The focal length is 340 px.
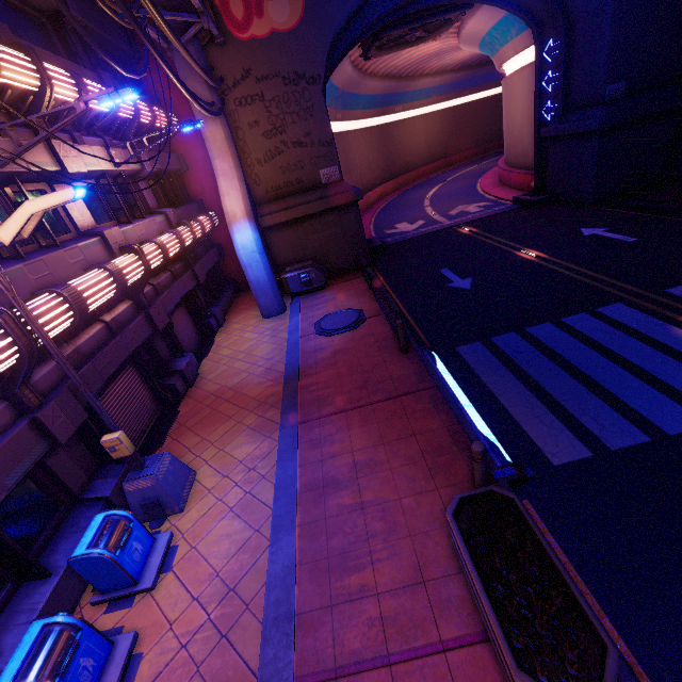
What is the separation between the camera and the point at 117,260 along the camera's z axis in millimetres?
9242

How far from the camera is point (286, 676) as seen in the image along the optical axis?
443cm

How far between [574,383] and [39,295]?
11.6 m

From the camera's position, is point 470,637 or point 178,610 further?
point 178,610

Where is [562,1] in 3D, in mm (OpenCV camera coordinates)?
(10882, -16703, 16781)

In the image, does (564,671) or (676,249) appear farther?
(676,249)

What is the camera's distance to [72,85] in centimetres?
920

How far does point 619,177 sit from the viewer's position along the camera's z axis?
18.0 m

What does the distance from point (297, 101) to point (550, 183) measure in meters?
16.1

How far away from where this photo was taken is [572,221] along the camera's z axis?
56.5ft

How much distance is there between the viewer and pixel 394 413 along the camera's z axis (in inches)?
321

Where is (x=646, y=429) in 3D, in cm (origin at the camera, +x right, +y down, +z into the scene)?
(569, 166, 636)

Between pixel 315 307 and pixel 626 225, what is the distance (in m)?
14.1

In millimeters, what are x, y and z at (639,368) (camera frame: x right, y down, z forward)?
(6752, 614, 7703)

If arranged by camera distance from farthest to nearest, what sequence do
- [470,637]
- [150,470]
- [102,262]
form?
[102,262]
[150,470]
[470,637]

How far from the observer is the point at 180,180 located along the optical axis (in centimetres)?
1781

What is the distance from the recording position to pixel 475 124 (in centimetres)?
5266

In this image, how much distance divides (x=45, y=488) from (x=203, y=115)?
1412 centimetres

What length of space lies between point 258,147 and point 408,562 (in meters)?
17.3

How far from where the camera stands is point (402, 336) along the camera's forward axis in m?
10.0

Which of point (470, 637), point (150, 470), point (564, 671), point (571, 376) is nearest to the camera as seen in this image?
point (564, 671)

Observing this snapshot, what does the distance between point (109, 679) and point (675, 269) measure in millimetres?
16792

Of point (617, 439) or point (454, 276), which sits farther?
point (454, 276)
